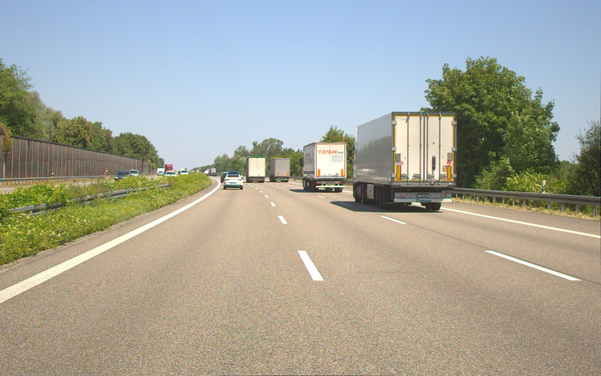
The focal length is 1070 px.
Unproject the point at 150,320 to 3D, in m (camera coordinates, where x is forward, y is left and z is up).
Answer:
(10.98, 1.51, -1.39)

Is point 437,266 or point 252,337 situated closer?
point 252,337

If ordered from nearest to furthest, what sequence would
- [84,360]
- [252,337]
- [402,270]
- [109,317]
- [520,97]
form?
[84,360], [252,337], [109,317], [402,270], [520,97]

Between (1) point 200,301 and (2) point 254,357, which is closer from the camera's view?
(2) point 254,357

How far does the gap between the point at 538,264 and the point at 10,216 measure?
11092 millimetres

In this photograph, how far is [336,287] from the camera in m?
14.3

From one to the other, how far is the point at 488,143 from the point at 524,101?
11.7ft

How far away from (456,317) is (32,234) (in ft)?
36.6

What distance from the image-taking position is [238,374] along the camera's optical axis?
811 cm

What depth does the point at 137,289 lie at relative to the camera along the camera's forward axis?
13.8 metres

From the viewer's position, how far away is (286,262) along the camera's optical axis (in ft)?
59.2

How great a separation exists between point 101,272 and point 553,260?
7920 mm

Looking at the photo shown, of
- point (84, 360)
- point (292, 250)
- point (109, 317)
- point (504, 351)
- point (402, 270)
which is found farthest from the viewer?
point (292, 250)

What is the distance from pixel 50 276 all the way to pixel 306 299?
4.44 metres

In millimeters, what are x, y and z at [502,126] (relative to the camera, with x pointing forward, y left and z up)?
(68293, -12970, 3679)

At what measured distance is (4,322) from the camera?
1085 cm

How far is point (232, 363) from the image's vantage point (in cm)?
853

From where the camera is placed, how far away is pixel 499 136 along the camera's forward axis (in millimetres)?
68519

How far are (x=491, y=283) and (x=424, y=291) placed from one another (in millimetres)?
1497

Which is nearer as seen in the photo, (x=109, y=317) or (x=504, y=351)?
(x=504, y=351)

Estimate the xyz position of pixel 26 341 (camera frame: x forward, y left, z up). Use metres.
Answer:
(9.70, 2.46, -1.41)

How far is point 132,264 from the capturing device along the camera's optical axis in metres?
17.5

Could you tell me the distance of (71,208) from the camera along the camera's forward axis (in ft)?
96.8
